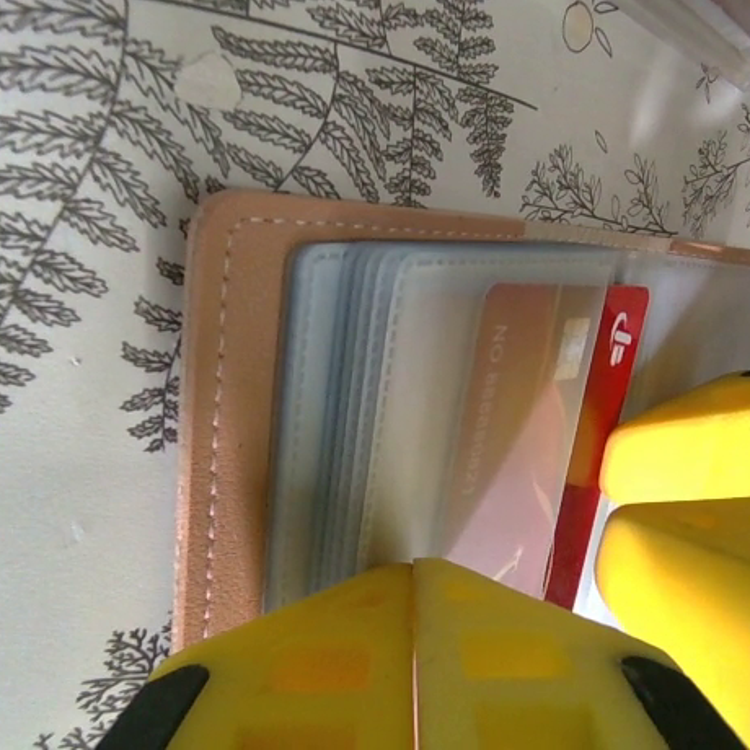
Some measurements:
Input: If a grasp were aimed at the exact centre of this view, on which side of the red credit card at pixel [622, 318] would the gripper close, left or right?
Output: left
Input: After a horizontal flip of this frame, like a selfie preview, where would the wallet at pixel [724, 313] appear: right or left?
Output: left
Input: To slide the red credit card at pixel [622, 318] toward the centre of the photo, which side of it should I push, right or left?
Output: right
